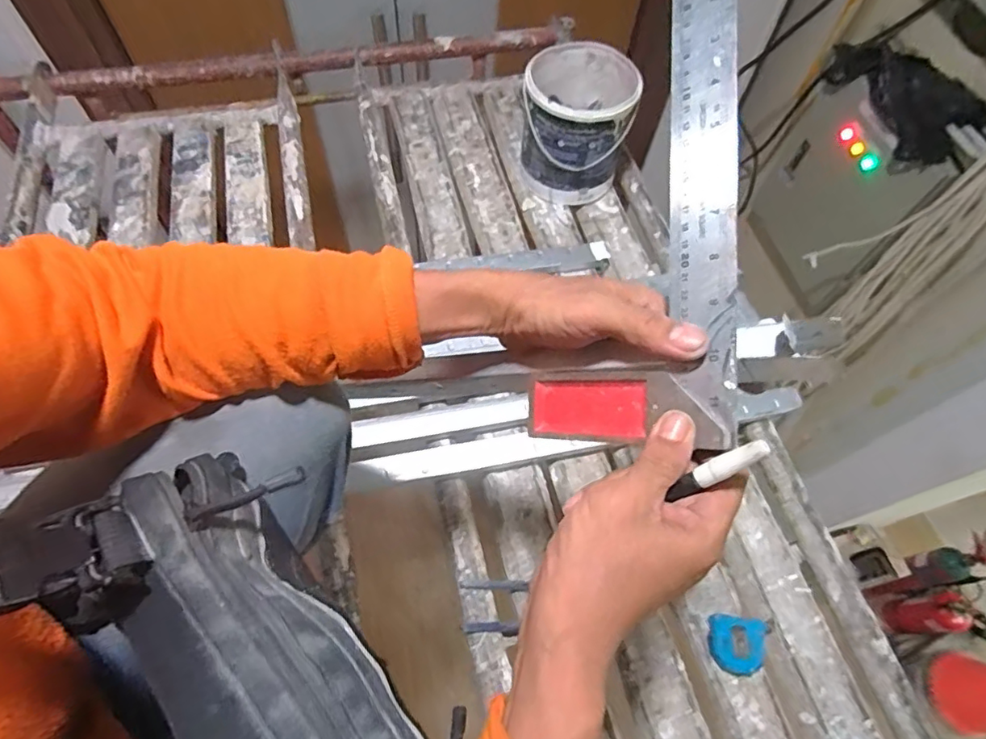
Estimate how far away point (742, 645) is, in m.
0.635
